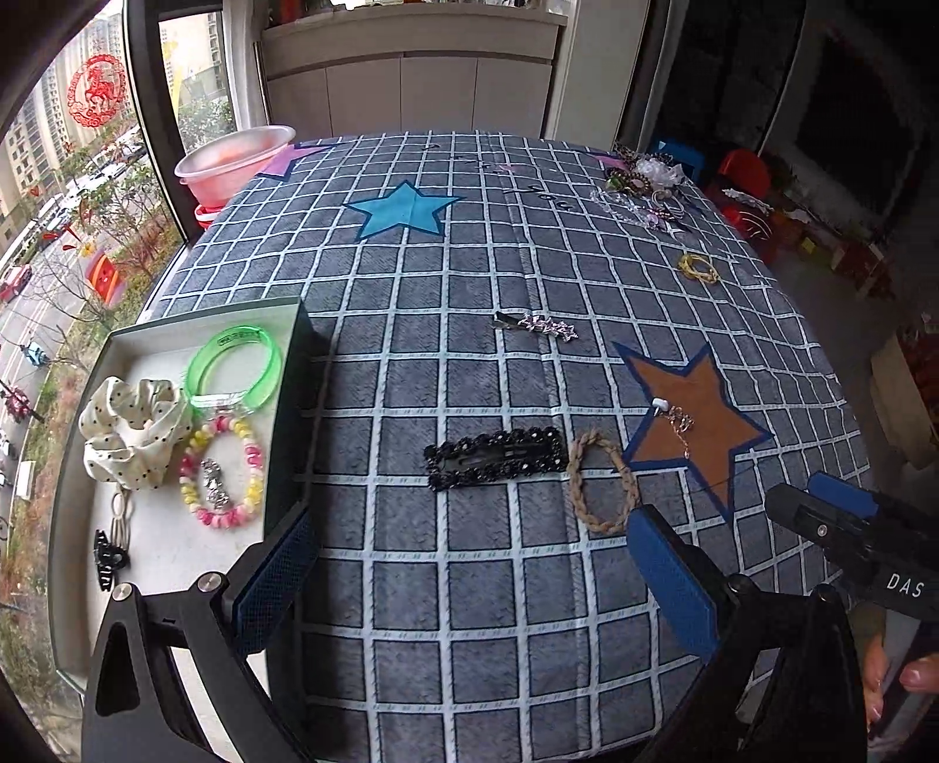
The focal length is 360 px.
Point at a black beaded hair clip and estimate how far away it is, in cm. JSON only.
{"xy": [496, 458], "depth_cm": 20.7}
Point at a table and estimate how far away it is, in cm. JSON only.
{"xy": [470, 587], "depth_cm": 17.2}
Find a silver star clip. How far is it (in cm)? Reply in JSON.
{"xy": [537, 326], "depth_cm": 26.1}
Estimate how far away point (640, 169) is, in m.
0.418
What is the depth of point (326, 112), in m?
1.025
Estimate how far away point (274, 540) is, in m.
0.078
